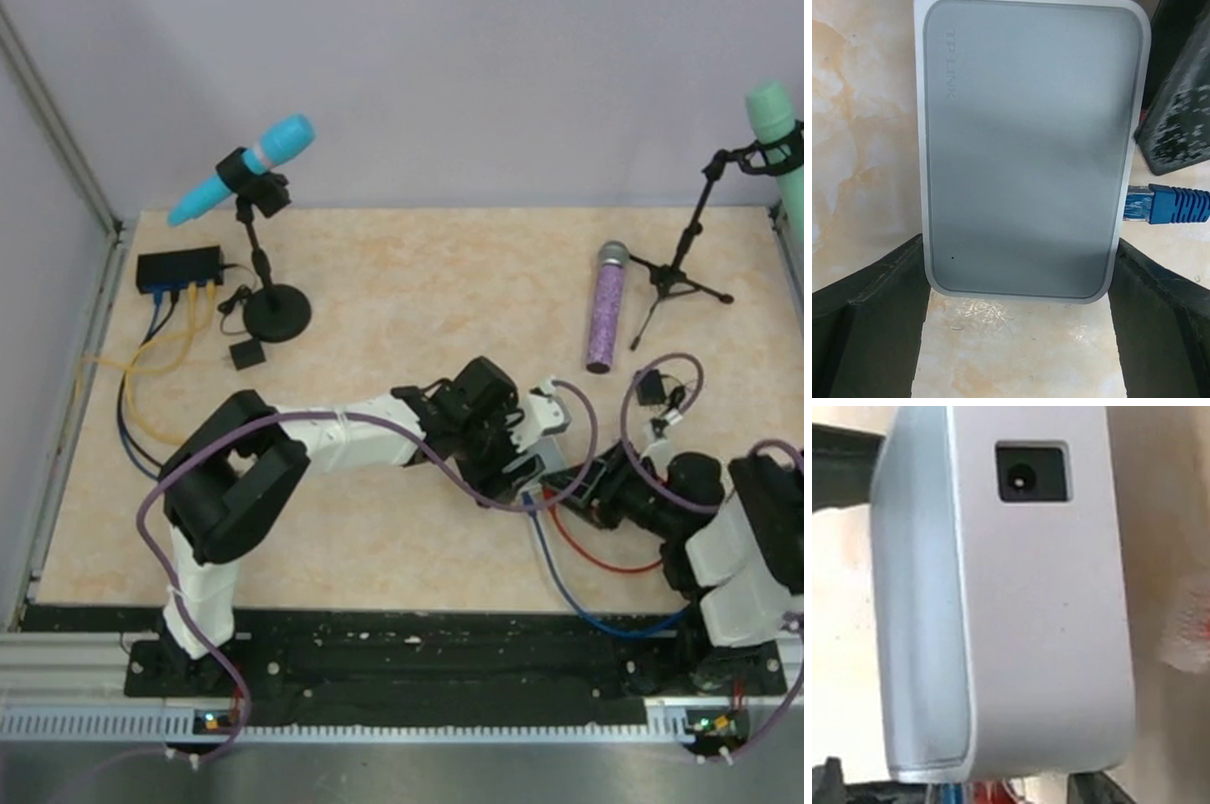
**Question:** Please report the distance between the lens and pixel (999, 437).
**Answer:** Depth: 125 millimetres.

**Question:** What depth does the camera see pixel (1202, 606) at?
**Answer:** It's roughly 138 millimetres from the lens.

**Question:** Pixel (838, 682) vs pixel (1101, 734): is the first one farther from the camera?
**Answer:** Yes

